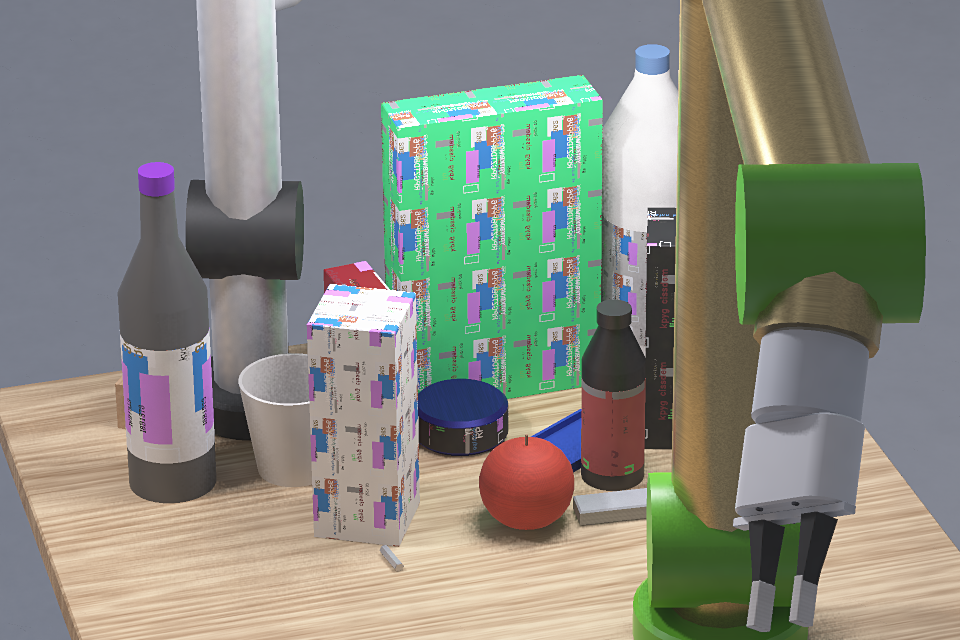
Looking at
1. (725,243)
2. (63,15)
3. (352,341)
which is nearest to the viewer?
(725,243)

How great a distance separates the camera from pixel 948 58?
587.1 centimetres

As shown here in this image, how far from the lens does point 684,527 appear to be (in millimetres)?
2981

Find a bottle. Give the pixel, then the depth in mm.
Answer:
(613,402), 3237 mm

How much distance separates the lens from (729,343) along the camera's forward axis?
2.901 meters

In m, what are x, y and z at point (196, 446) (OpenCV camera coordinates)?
(-0.243, 0.108, 3.251)

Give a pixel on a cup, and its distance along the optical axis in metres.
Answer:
[279, 417], 3.244 metres

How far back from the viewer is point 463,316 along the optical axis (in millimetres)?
3367

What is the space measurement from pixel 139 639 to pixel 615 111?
65.7 cm

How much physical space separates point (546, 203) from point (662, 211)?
4.24 inches

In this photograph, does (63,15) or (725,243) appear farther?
(63,15)

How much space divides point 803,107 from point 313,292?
8.836 feet

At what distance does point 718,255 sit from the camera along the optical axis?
2.866m

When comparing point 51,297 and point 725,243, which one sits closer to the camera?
point 725,243

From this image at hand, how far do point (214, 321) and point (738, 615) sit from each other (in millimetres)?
596

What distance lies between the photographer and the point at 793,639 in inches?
119.13

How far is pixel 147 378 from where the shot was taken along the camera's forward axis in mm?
3211

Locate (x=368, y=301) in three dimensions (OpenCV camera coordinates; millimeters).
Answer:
(-93, -15, 3152)

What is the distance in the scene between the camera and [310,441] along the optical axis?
326.4 cm
